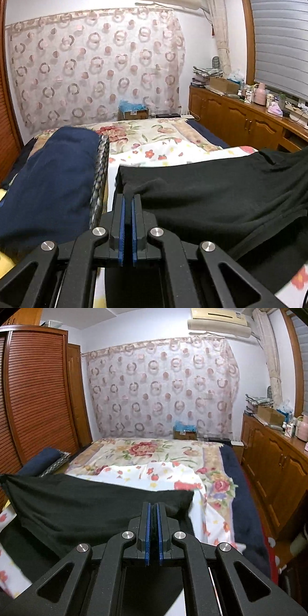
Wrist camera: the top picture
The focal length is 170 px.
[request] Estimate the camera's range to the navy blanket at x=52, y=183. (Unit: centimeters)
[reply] approximately 19.4 cm
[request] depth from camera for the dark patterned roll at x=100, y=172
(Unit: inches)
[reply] approximately 11.3 in
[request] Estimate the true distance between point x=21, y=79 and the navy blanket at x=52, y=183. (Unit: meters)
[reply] approximately 2.046 m
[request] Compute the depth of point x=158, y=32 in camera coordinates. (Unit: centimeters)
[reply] approximately 168.3 cm
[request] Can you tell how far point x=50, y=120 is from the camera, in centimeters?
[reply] approximately 173.2 cm
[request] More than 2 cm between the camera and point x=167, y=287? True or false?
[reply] true
